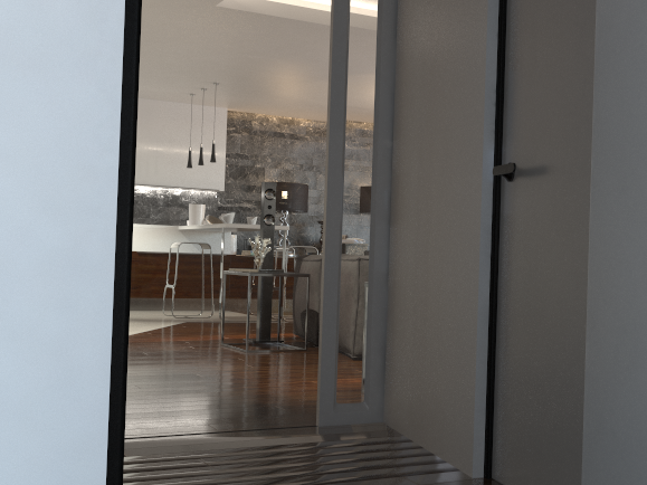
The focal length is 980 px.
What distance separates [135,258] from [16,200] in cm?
1056

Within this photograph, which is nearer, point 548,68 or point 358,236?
point 548,68

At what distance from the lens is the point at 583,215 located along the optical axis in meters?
2.49

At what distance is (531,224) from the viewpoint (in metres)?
2.83

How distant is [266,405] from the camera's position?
4.63 metres

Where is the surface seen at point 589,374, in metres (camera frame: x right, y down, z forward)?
(0.53, 0.27, 1.93)

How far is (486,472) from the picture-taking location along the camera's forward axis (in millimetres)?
3057

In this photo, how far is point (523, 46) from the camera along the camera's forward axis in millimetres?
2933

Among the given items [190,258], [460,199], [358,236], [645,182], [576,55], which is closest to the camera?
[645,182]

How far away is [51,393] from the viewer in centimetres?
153

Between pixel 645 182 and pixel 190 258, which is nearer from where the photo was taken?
pixel 645 182

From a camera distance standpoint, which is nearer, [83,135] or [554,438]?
[83,135]

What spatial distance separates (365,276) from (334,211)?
30 centimetres

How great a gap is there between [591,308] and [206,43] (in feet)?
24.1

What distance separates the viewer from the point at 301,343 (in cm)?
795

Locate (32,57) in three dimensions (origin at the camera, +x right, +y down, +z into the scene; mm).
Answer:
(-405, -264, 1519)

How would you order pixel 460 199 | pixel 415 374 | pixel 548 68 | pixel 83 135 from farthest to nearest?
pixel 415 374, pixel 460 199, pixel 548 68, pixel 83 135

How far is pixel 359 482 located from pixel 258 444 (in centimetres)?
72

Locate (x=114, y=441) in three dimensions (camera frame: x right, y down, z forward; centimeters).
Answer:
(-31, 30, 159)

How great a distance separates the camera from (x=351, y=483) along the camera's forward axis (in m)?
3.02

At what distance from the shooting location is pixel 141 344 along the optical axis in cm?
763

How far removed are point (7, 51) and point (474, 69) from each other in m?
1.95

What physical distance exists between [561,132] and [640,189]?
0.92 metres
